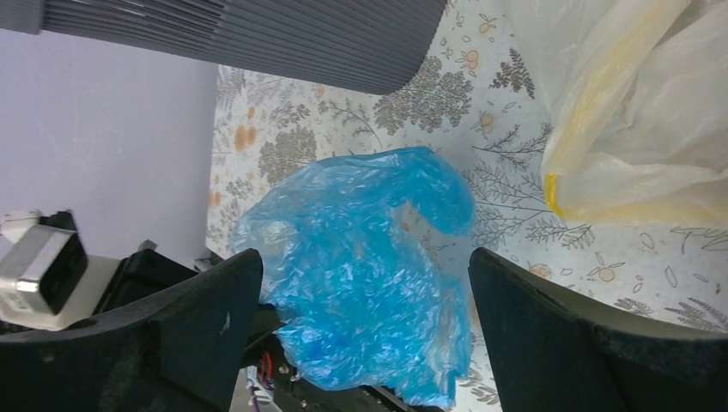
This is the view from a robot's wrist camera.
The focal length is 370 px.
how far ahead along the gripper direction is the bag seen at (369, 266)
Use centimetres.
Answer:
Looks like 4.6 cm.
